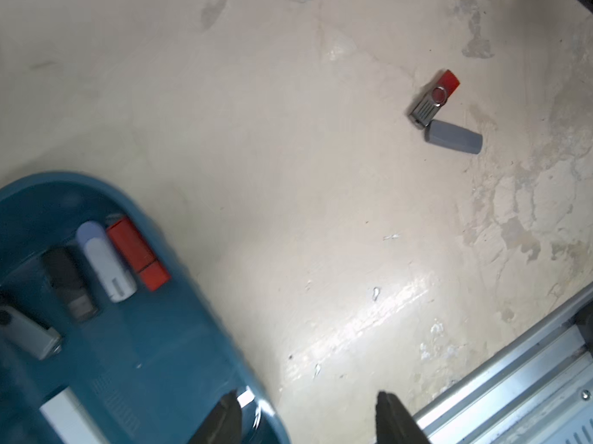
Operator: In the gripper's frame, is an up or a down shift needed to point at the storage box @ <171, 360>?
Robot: down
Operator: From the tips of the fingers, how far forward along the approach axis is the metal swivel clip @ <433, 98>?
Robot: 0.222 metres
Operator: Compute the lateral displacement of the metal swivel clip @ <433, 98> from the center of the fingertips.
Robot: right: 0.108 metres
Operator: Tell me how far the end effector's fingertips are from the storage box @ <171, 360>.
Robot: 0.176 metres
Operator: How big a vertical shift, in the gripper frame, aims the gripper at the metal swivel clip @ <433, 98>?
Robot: up: 0.081 metres
